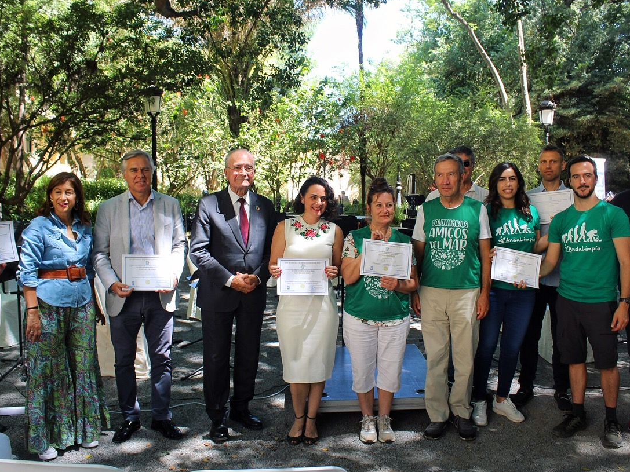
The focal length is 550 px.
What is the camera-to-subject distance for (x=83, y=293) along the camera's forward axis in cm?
378

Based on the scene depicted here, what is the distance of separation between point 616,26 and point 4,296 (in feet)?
85.5

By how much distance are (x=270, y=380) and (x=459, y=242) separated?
251 cm

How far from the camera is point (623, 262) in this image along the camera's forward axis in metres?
3.80

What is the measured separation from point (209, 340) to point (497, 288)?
2174 millimetres

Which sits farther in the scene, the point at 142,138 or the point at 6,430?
the point at 142,138

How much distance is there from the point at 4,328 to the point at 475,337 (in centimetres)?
506

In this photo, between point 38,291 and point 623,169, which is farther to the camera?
point 623,169

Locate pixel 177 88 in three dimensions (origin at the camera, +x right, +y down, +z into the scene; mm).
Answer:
(-2968, -3181, 11859)

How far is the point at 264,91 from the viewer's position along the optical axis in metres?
14.9

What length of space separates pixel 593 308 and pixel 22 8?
11.0 meters

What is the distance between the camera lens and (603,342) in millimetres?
3873

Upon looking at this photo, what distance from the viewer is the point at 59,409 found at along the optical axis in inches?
149

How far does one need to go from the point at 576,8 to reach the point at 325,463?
2566 centimetres

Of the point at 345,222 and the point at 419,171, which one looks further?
the point at 419,171

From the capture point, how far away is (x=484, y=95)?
24860mm

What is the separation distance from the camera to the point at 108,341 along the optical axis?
5.53 m

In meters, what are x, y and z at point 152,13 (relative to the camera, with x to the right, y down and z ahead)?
(-3.45, -4.74, 11.70)

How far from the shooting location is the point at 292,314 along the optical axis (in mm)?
3901

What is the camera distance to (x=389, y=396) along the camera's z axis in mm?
3971

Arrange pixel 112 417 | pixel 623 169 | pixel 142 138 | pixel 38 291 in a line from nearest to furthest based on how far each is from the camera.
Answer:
1. pixel 38 291
2. pixel 112 417
3. pixel 142 138
4. pixel 623 169

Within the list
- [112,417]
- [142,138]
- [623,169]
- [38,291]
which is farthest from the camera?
[623,169]

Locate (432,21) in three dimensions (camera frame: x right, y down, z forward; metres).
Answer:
(6.37, -11.62, 29.92)
